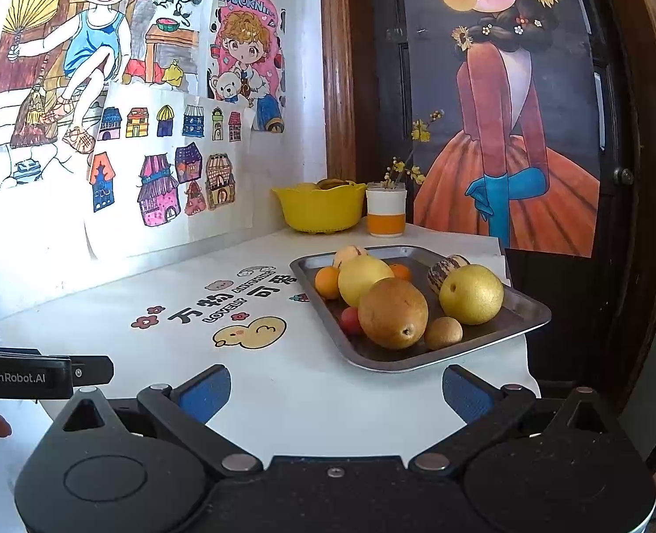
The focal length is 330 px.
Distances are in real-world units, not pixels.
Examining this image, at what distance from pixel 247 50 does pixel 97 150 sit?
40.3cm

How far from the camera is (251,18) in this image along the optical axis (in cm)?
55.5

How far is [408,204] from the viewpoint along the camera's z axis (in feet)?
3.187

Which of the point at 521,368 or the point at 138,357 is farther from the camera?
the point at 138,357

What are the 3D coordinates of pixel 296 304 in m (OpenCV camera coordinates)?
(-0.033, 0.039, 0.343)

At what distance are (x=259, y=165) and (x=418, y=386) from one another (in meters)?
0.595

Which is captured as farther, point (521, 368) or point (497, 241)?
point (497, 241)

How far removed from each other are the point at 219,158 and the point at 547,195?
87.0cm

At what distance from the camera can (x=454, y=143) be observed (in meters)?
0.862

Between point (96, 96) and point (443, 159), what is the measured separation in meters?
0.867

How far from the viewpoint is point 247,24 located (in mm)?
551

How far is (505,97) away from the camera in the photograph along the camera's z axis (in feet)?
2.491

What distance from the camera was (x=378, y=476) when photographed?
4.9cm

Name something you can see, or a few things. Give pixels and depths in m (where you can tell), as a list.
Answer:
- small red fruit (349, 320): 0.267 m
- small orange (327, 282): 0.341 m
- small brown kiwi-like fruit (443, 333): 0.226 m
- pale striped fruit (349, 254)
- white table cover (289, 407): 0.187 m
- striped melon (445, 271)

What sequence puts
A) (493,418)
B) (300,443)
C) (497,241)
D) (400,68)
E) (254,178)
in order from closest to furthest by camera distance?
(493,418), (300,443), (497,241), (254,178), (400,68)

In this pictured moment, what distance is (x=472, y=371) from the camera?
21.1cm

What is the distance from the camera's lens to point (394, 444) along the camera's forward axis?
0.154 metres

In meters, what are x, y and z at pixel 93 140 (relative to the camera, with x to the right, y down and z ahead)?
(-0.316, -0.174, 0.335)
